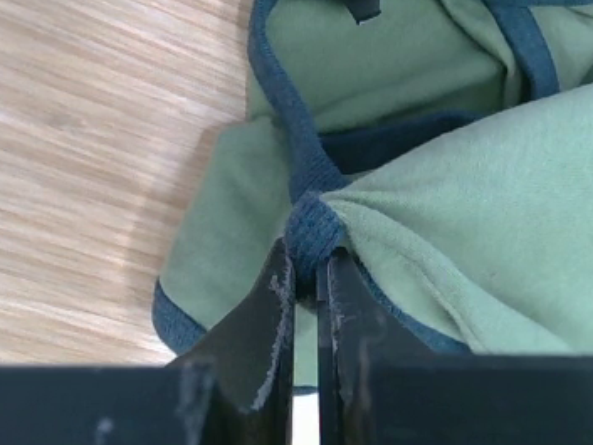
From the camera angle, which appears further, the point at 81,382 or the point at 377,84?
the point at 377,84

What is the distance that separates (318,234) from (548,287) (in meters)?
0.095

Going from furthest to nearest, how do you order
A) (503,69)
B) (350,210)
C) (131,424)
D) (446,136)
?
(503,69) → (446,136) → (350,210) → (131,424)

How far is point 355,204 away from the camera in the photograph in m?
0.164

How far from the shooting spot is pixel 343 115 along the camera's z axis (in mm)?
213

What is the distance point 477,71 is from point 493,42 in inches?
0.44

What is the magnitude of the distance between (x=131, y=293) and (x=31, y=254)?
32 millimetres

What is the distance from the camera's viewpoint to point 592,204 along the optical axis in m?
0.193

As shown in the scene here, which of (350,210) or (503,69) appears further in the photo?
(503,69)

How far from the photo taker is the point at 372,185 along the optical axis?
0.174 metres

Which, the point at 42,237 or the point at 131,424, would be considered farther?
the point at 42,237

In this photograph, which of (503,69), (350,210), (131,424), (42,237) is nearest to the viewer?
(131,424)

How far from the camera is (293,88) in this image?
0.636 ft

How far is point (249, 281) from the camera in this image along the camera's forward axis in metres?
0.199

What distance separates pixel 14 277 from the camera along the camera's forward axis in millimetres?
204

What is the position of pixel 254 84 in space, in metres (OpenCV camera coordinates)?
(-0.013, -0.044, 0.210)

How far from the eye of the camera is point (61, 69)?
201mm

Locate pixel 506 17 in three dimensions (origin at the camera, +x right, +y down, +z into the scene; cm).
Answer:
(7.2, -7.0, 21.9)

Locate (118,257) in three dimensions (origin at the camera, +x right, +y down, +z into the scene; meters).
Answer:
(-0.056, 0.011, 0.212)

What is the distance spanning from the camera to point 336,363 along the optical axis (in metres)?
0.083

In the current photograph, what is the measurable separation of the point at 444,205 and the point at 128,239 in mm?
100

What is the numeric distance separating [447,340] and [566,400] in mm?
152

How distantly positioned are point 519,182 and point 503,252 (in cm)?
2.1
